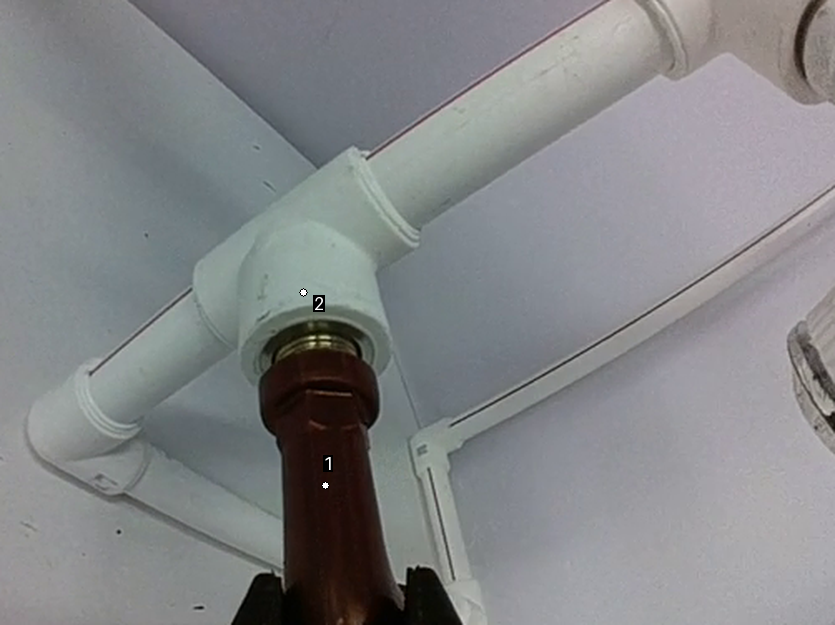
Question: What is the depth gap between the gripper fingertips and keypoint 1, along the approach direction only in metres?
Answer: 0.014

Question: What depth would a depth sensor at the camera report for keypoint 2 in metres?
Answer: 0.127

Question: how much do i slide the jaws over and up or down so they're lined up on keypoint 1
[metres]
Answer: left by 0.007 / up by 0.013

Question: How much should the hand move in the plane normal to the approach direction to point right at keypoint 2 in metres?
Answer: left by 0.012 / up by 0.033

